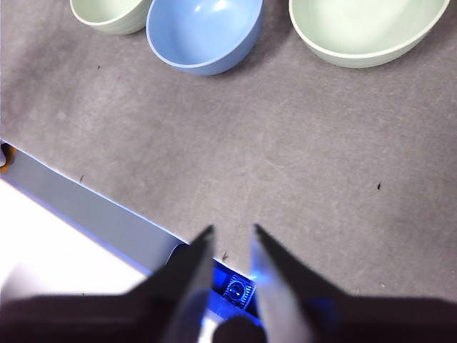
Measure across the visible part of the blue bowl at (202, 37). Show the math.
Actual span ≈ 12.2 cm
Opposite edges: (148, 37), (258, 37)
Span in the image = 258 - 148 = 110 px
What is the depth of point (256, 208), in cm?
33.2
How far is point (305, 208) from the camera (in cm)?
31.5
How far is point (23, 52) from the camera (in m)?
0.520
